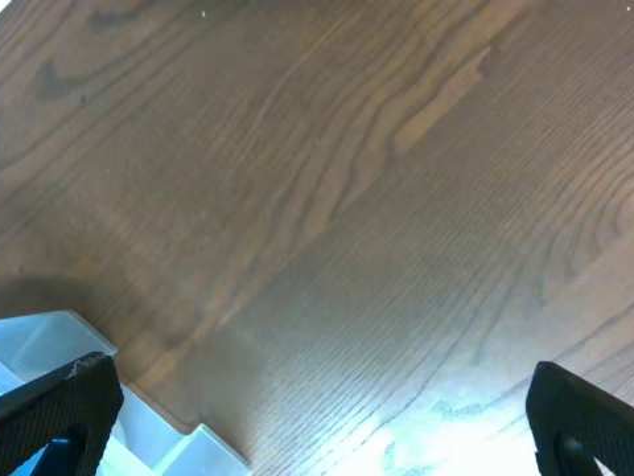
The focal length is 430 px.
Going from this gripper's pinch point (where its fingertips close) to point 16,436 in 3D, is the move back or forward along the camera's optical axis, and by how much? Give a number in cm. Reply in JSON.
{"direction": "back", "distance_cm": 2.5}

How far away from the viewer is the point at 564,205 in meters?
0.365

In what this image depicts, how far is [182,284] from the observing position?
1.288ft

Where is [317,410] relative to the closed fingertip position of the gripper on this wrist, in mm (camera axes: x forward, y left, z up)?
(292, -1, -121)

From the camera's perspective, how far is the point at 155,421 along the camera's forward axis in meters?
0.396

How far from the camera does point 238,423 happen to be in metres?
0.393

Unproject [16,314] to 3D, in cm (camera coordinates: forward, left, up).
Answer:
(40.6, 28.7, -7.3)

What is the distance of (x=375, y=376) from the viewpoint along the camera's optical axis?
38.2 centimetres

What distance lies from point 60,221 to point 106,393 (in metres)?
0.364

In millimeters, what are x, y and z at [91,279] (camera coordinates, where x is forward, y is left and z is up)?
(399, 211, -39)

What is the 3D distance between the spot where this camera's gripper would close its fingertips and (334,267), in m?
0.287

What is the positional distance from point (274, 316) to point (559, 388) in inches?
12.60

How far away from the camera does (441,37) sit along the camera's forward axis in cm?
36.7

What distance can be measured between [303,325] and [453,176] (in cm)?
18.6

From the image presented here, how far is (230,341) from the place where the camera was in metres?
0.391

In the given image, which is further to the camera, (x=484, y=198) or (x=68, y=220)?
(x=68, y=220)

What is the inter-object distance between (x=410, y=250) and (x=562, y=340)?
0.153 m

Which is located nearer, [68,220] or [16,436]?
[16,436]

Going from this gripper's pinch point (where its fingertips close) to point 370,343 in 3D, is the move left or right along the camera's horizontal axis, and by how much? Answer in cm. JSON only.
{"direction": "right", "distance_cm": 4.8}

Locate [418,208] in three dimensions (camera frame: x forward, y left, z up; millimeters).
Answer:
(374, -88, 26)

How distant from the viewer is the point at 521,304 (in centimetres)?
37.1

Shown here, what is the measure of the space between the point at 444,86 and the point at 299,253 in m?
0.192

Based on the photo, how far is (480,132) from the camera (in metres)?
0.368

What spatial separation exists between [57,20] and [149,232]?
21.5 cm

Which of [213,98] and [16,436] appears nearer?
[16,436]
